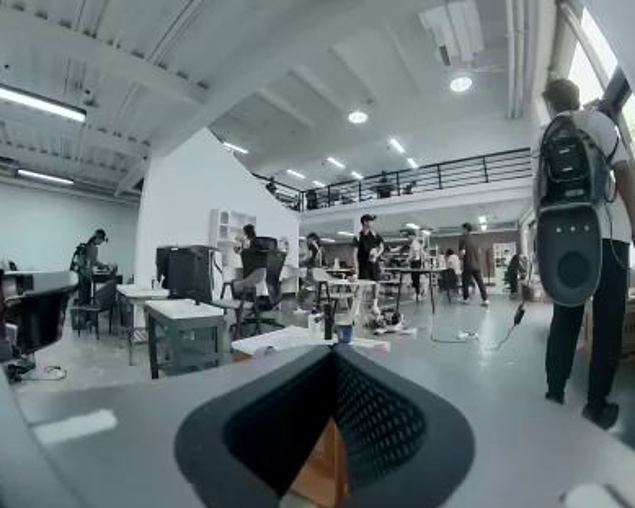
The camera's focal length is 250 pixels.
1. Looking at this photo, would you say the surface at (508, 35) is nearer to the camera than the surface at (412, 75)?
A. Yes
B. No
A. Yes
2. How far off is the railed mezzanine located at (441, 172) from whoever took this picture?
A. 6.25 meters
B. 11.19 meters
A. 6.25 meters
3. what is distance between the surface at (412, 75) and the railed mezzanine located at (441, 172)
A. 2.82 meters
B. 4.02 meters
A. 2.82 meters
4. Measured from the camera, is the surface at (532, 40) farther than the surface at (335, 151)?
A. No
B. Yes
A. No
